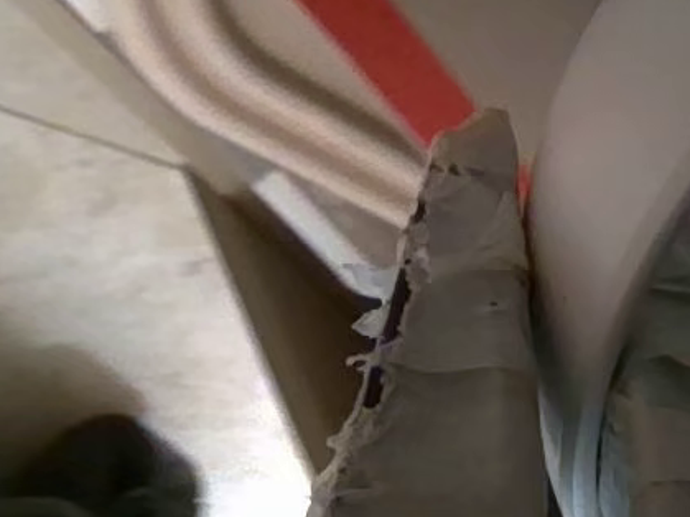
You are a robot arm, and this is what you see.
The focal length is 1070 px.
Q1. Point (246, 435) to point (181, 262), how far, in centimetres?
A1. ~16.6 centimetres

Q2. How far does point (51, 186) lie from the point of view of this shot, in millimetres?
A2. ~673 millimetres

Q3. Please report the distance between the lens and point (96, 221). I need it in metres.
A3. ~0.696 metres

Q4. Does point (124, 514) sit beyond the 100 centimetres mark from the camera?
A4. No

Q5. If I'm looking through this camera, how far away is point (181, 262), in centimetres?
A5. ~73.1 centimetres

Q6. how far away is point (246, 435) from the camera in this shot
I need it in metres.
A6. ~0.829 metres

